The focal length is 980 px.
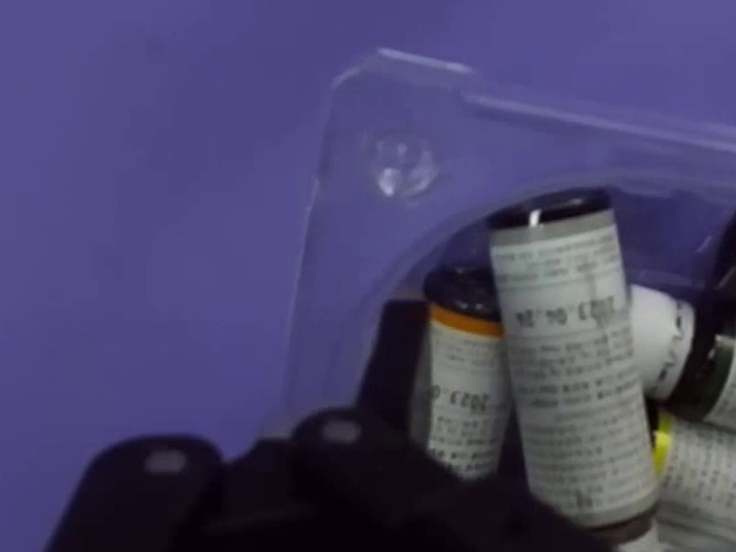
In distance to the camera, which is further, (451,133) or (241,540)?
(451,133)

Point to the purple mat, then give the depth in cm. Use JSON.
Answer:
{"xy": [55, 77], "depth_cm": 21.0}

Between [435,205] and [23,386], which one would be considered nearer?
[435,205]

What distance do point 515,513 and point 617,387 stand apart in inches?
3.16

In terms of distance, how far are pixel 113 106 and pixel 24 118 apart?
0.019 meters

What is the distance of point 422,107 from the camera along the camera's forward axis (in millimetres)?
141

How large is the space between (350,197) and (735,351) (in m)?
0.084

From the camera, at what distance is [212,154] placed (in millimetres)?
212

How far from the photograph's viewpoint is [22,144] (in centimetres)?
21.6

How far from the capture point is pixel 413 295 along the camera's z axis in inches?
7.61

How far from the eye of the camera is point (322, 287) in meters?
0.155

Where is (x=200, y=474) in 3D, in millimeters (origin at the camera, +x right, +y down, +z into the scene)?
(-17, 21, 110)

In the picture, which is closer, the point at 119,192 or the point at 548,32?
the point at 548,32

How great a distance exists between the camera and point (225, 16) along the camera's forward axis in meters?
0.202

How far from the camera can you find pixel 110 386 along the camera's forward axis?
23.2 centimetres

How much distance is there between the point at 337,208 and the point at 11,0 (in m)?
0.098

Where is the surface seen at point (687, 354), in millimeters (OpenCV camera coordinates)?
(61, 15, 183)

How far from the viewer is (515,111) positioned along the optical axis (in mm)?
138

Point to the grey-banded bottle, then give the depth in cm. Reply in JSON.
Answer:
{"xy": [574, 366], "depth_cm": 16.7}
